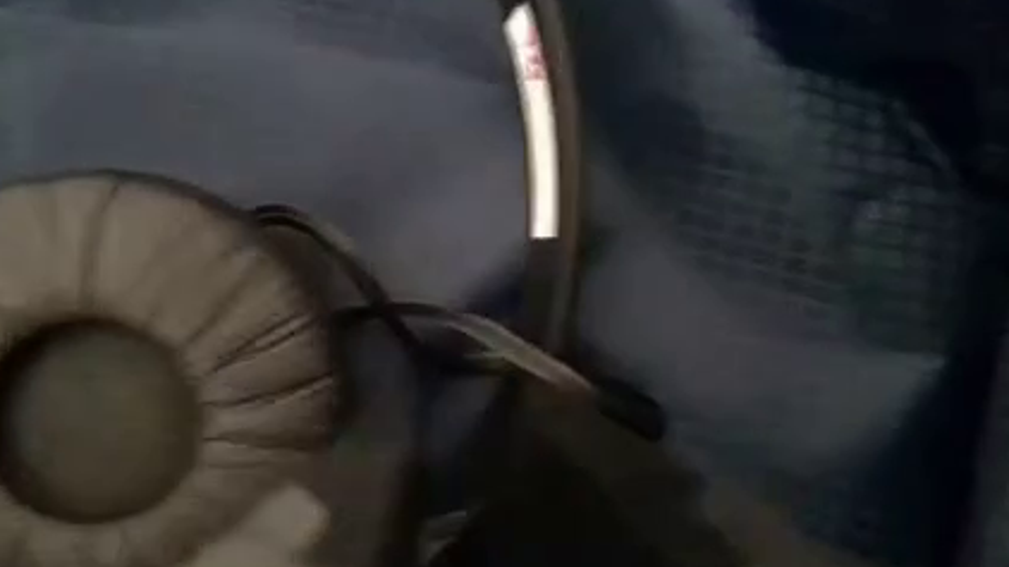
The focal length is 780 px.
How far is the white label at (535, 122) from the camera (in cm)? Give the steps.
Actual span ≈ 3.7 cm
Edges: (521, 6), (549, 239)
Span in pixels = √((549 − 521)² + (239 − 6)²) = 235 px
Depth = focal length × actual span ÷ span in pixels = 780 × 3.7 ÷ 235 = 12.3 cm
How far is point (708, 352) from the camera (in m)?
0.12
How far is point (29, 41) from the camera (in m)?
0.14
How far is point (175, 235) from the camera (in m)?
0.10
